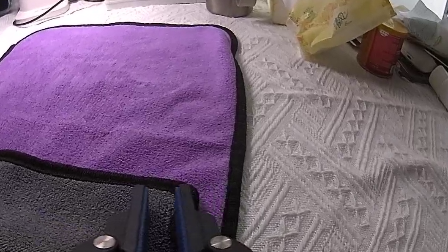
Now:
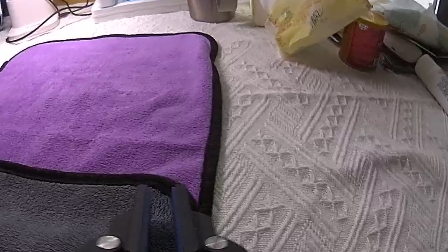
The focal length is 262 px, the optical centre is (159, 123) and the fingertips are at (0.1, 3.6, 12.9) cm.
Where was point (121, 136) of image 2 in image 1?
[140, 129]
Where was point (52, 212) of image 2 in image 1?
[66, 212]
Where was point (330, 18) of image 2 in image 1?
[354, 21]
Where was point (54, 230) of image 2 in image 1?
[70, 235]
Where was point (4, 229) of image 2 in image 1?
[14, 233]
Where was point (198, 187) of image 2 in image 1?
[224, 189]
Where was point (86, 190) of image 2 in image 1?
[106, 189]
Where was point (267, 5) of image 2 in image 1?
[289, 3]
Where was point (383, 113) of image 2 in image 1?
[400, 121]
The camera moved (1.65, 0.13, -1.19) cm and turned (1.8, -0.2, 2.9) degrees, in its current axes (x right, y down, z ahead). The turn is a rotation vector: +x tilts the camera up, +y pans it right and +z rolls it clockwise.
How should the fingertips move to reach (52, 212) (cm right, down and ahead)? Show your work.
Match in image 1: (66, 212)
Lens distortion: too large to triangulate
Depth ≈ 14.1 cm
Right of the camera ≈ -6.4 cm
Down from the camera ≈ 5.3 cm
Offset = (right, down, depth) - fingertips = (-6.4, 5.3, 14.1) - (0.1, 3.6, 12.9) = (-6.5, 1.7, 1.2) cm
Between the fingers? no
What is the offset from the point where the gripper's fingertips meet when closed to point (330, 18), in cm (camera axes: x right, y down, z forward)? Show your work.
Match in image 1: (354, 21)
Lens distortion: too large to triangulate
Depth ≈ 19.7 cm
Right of the camera ≈ 16.5 cm
Down from the camera ≈ -10.1 cm
Offset = (right, down, depth) - fingertips = (16.5, -10.1, 19.7) - (0.1, 3.6, 12.9) = (16.4, -13.7, 6.8) cm
Between the fingers? no
